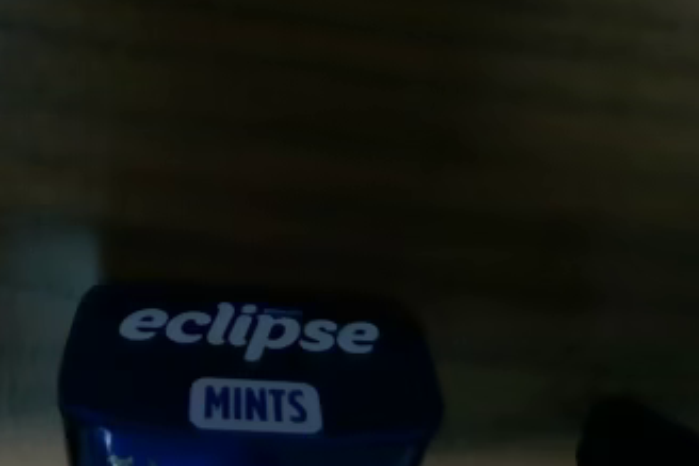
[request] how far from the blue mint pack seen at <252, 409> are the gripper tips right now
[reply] approx 29 millimetres
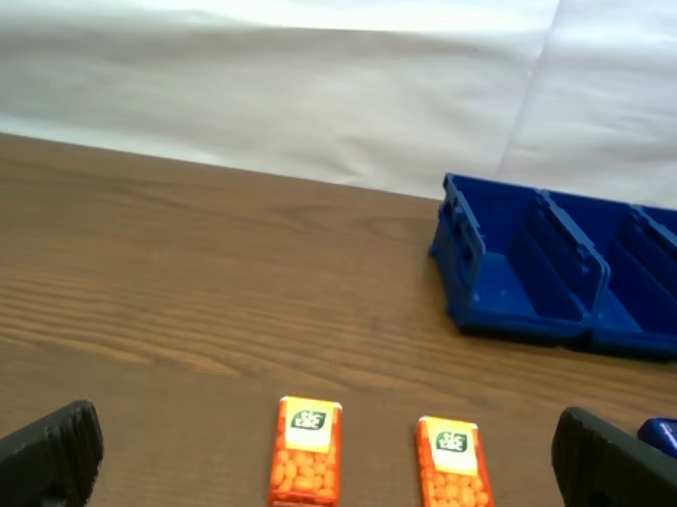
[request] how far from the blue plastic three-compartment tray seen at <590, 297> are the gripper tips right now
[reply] approx 340 millimetres
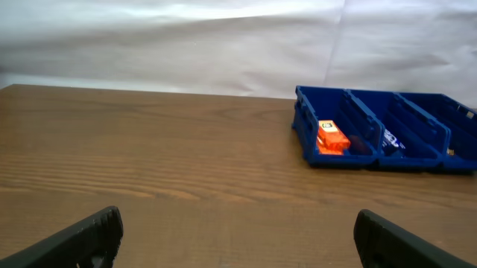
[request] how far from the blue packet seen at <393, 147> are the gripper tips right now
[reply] approx 380 millimetres
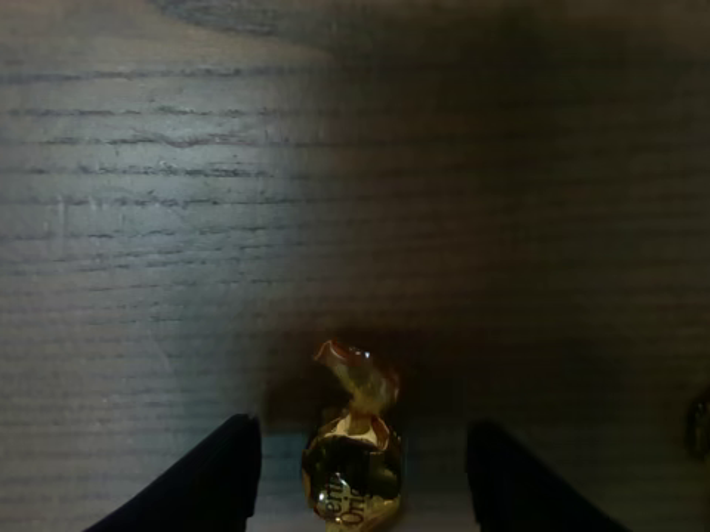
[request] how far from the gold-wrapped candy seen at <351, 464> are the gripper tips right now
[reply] approx 12 millimetres
